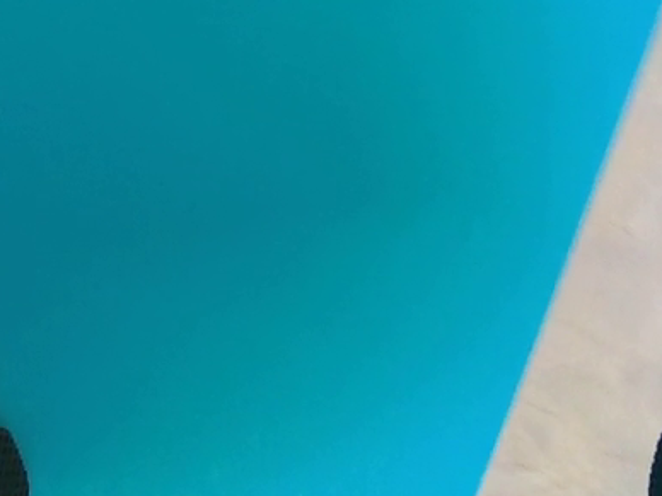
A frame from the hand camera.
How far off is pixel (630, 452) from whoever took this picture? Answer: Around 0.175 metres.
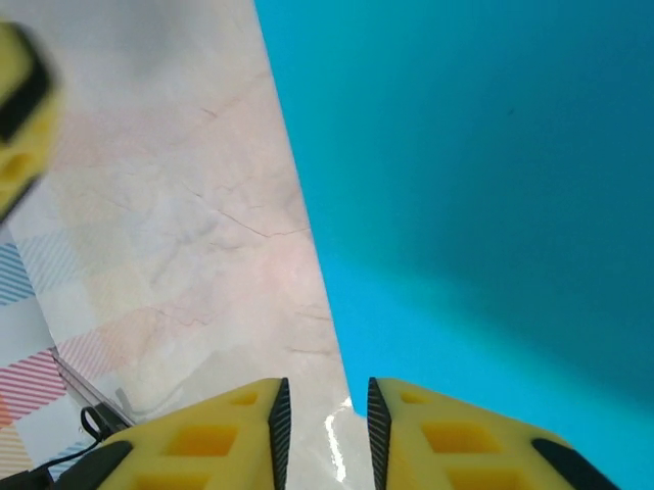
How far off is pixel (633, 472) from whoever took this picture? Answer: Around 0.091 metres.
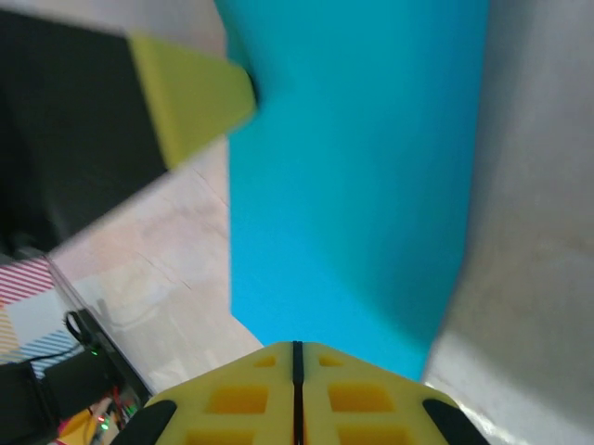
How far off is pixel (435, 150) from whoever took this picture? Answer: Around 0.084 metres.
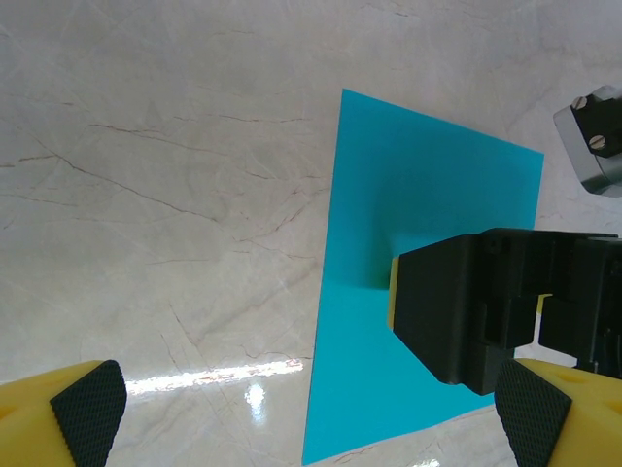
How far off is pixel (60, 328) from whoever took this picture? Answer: Around 0.131 metres.
